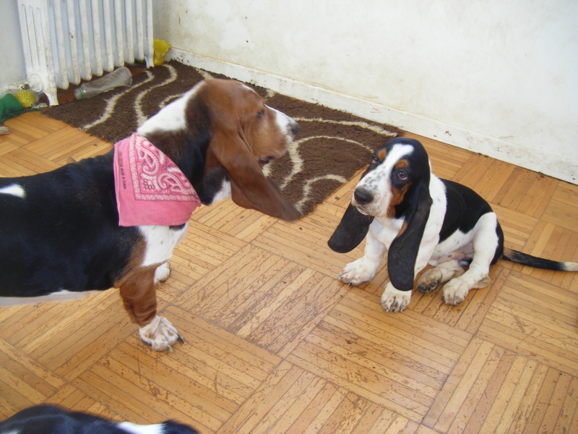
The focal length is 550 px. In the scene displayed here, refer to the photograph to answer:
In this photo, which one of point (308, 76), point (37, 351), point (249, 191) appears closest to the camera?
point (249, 191)

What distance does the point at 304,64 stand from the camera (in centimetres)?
427

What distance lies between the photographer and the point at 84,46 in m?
3.93

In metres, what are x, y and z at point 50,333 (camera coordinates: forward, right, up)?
(2.24, -0.96, -0.47)

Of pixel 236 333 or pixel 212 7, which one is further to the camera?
pixel 212 7

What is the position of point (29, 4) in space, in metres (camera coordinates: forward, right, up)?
(3.58, -1.68, 1.37)

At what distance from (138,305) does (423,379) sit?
3.70 feet

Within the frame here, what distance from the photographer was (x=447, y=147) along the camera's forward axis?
152 inches

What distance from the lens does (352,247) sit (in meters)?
2.43

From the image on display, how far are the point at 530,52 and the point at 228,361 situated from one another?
2653 millimetres

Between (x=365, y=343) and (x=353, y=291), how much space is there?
0.33m

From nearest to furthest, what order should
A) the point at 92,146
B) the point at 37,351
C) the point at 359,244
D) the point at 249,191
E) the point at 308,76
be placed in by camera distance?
the point at 249,191 < the point at 37,351 < the point at 359,244 < the point at 92,146 < the point at 308,76

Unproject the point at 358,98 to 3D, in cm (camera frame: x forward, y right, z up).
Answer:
(414, 52, 88)

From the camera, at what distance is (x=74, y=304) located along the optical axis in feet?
7.84

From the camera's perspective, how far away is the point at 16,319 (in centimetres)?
230

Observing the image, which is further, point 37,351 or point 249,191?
point 37,351

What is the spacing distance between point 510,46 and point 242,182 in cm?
245

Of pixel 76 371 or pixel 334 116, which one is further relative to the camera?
pixel 334 116

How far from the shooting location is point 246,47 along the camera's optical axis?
14.6ft

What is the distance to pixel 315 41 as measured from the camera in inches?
163

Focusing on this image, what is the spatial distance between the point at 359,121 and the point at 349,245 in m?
1.87

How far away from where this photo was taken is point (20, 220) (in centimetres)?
169

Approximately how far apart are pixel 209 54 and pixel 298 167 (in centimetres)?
175
